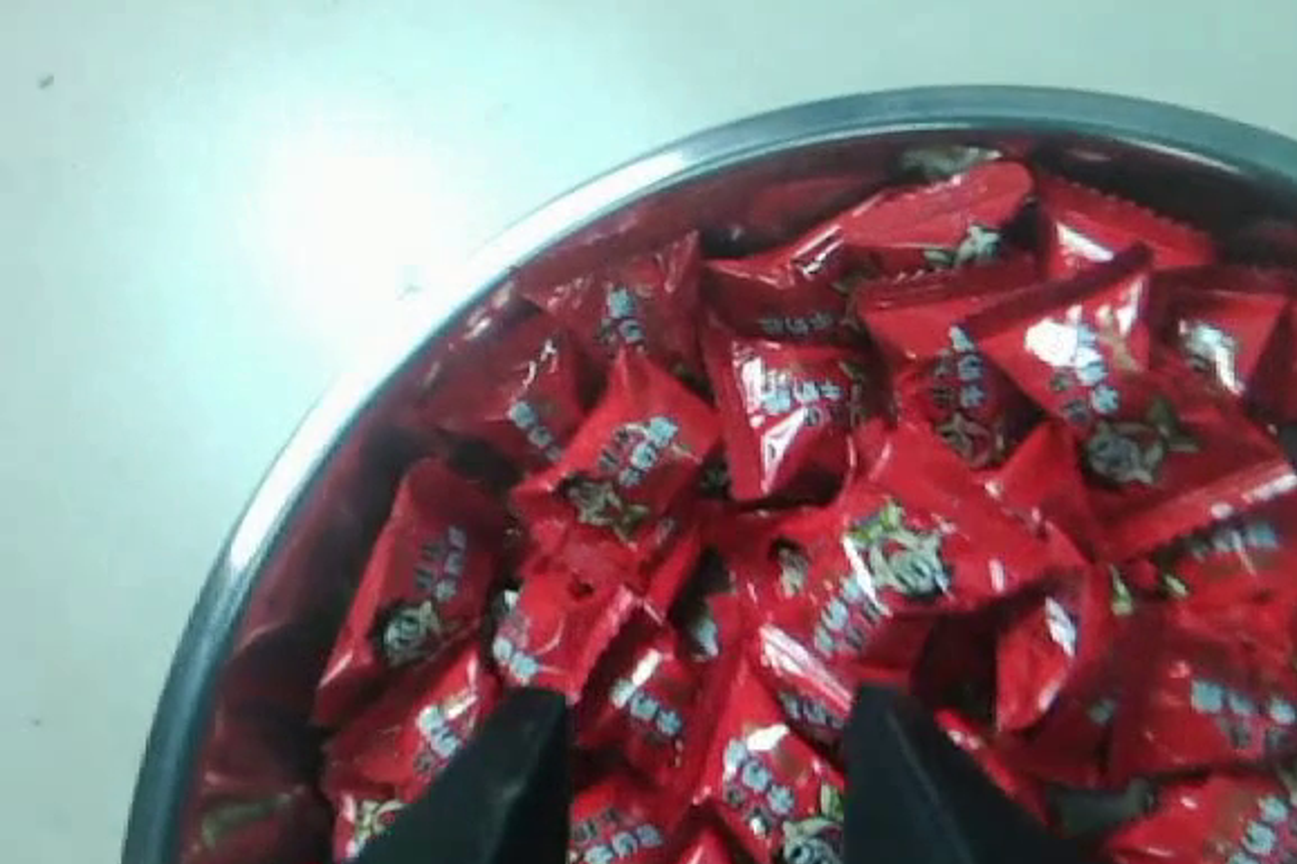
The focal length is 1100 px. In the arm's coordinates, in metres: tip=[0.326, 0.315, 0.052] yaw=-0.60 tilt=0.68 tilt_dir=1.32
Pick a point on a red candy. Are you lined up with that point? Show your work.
Red candy: at (775, 797)
Going straight down, the gripper lands at: (790, 769)
Gap right in the picture ≈ -0.002 m
Gap up in the picture ≈ -0.004 m
Picture right, in the arm's axes = (cos(yaw), sin(yaw)) = (cos(-0.60), sin(-0.60)) = (0.825, -0.565)
Picture up, in the arm's axes = (-sin(yaw), cos(yaw)) = (0.565, 0.825)
Move = gap right × picture right + gap up × picture up = -0.002 × (0.825, -0.565) + (-0.004) × (0.565, 0.825) = (-0.004, -0.002) m
Goal = tip + move = (0.326, 0.315) + (-0.004, -0.002) = (0.322, 0.313) m
Distance to move = √((-0.004)² + (-0.002)²) = 0.004 m
Lined up (within 0.02 m)? 0.004 < 0.02, so yes
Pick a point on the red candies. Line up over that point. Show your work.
Red candies: at (898, 550)
Going straight down, the gripper lands at: (790, 769)
Gap right in the picture ≈ 0.017 m
Gap up in the picture ≈ 0.031 m
Picture right, in the arm's axes = (cos(yaw), sin(yaw)) = (cos(-0.60), sin(-0.60)) = (0.825, -0.565)
Picture up, in the arm's axes = (-sin(yaw), cos(yaw)) = (0.565, 0.825)
Move = gap right × picture right + gap up × picture up = 0.017 × (0.825, -0.565) + 0.031 × (0.565, 0.825) = (0.032, 0.016) m
Goal = tip + move = (0.326, 0.315) + (0.032, 0.016) = (0.358, 0.331) m
Distance to move = √(0.032² + 0.016²) = 0.036 m
Lined up to begin with (within 0.02 m)? 0.036 ≥ 0.02, so no
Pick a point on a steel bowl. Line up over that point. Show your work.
Steel bowl: at (272, 506)
Going straight down, the gripper lands at: (790, 769)
Gap right in the picture ≈ -0.085 m
Gap up in the picture ≈ 0.041 m
Picture right, in the arm's axes = (cos(yaw), sin(yaw)) = (cos(-0.60), sin(-0.60)) = (0.825, -0.565)
Picture up, in the arm's axes = (-sin(yaw), cos(yaw)) = (0.565, 0.825)
Move = gap right × picture right + gap up × picture up = -0.085 × (0.825, -0.565) + 0.041 × (0.565, 0.825) = (-0.047, 0.082) m
Goal = tip + move = (0.326, 0.315) + (-0.047, 0.082) = (0.279, 0.397) m
Distance to move = √((-0.047)² + 0.082²) = 0.095 m
Lined up to begin with (within 0.02 m)? 0.095 ≥ 0.02, so no
